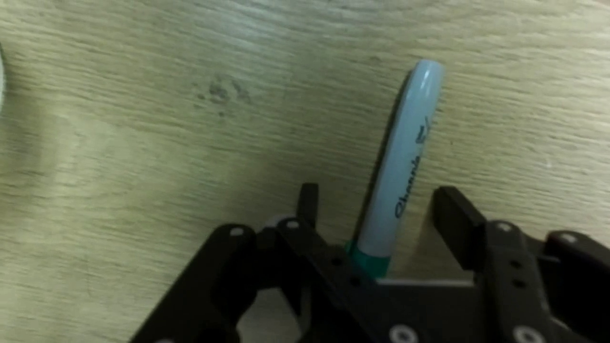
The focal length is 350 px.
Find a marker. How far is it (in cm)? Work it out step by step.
Location: (371, 251)
Edges: (381, 162), (415, 172)
Size in the image = sqrt((415 - 381)^2 + (172 - 162)^2) = 35 px
Real size ≈ 1.6 cm
Distance from the camera = focal length * real size / size in the image = 350 * 1.6 / 35 = 16.0 cm
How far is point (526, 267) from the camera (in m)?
0.10
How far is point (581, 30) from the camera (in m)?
0.17
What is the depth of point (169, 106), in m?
0.17
